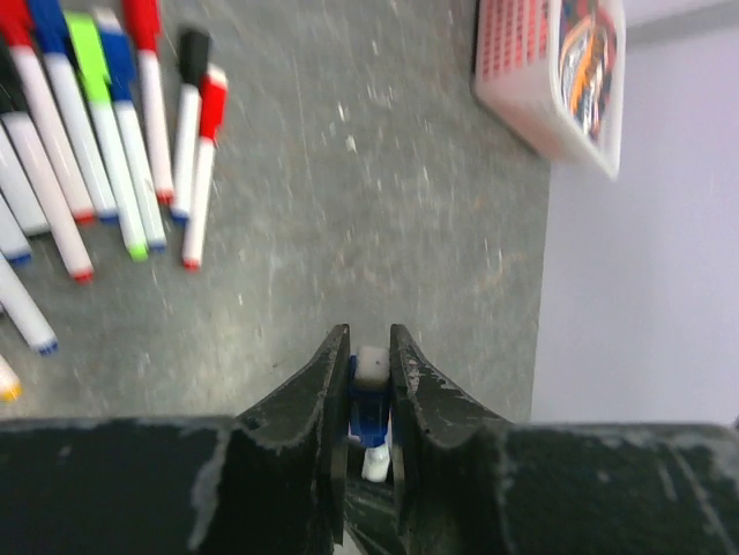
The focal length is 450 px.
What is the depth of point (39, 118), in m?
0.187
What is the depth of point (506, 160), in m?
0.606
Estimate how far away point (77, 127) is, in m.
0.197
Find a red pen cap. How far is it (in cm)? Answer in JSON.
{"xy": [142, 34], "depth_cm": 21.6}
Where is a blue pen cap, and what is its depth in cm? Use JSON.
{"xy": [50, 22], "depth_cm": 18.5}
